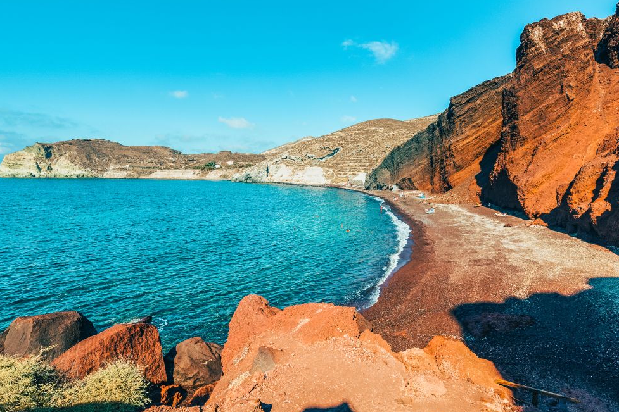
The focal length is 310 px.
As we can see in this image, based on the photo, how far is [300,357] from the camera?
10515mm

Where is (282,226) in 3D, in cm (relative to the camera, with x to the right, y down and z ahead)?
(-385, 321, 4874)

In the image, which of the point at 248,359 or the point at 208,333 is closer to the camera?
the point at 248,359

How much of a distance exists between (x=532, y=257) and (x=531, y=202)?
44.5 feet

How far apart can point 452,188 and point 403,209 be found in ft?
41.7

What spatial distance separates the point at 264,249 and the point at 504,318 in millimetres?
26105

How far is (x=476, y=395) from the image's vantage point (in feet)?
29.5

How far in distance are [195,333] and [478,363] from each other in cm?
1524

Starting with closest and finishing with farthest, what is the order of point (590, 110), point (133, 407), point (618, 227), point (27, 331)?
point (133, 407) → point (27, 331) → point (618, 227) → point (590, 110)

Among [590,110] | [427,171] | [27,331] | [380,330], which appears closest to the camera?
[27,331]

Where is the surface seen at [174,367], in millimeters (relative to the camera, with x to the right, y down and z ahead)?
(-5987, 7317, 14508)

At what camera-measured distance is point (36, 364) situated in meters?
11.9

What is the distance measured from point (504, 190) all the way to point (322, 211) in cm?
3291

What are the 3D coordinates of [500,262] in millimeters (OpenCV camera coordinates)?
(15364, 4562, 23026)

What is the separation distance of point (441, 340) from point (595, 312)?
951 cm

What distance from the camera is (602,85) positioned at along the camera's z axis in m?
31.7

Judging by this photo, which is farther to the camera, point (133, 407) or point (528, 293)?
point (528, 293)

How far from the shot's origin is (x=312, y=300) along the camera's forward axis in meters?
21.9

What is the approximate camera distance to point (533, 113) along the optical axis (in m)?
35.7

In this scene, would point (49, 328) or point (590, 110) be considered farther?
point (590, 110)

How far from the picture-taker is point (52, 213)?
63.2 metres

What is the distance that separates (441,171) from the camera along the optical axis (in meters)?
63.3

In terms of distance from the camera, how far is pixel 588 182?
25045 millimetres
